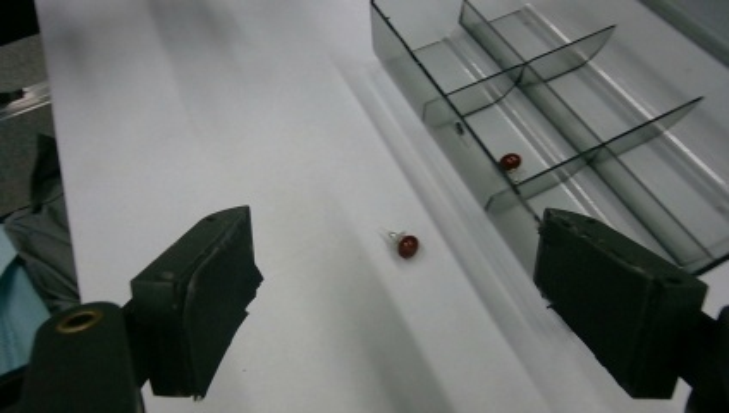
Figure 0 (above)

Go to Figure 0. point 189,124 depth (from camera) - 22 centimeters.
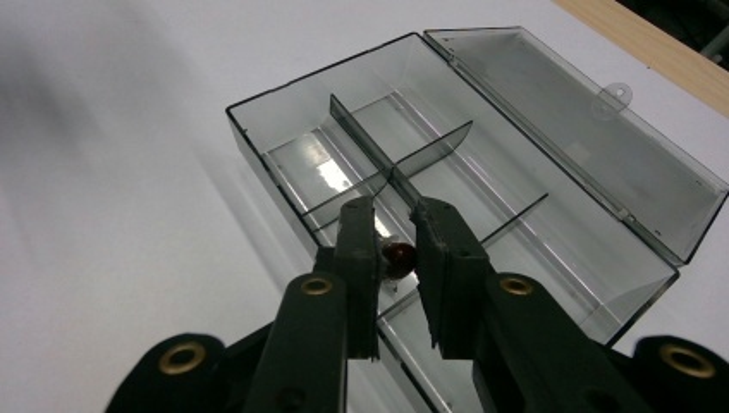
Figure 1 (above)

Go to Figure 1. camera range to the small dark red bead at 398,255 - 10 centimeters.
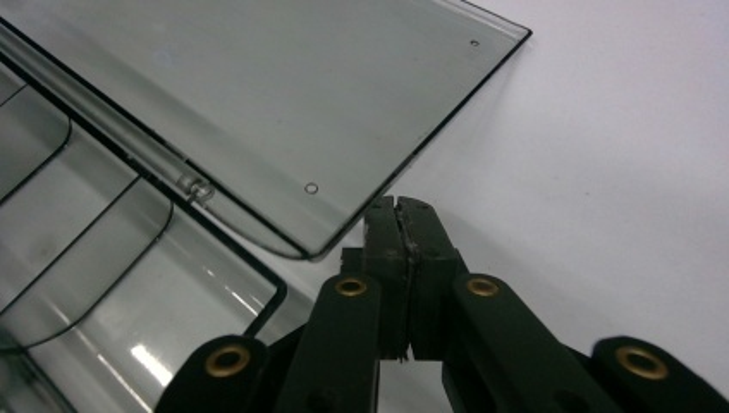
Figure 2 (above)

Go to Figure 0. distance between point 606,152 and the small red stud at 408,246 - 10 centimeters.
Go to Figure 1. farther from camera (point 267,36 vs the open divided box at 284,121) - Point 267,36.
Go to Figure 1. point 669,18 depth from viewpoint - 143 centimeters.
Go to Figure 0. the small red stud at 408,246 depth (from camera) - 17 centimeters.
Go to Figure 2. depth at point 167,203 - 13 centimeters.
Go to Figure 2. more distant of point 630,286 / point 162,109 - Point 162,109.
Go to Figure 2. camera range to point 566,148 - 12 centimeters.
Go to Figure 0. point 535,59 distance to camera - 20 centimeters.
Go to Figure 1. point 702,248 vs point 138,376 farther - Point 702,248.
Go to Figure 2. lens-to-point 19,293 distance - 12 centimeters.
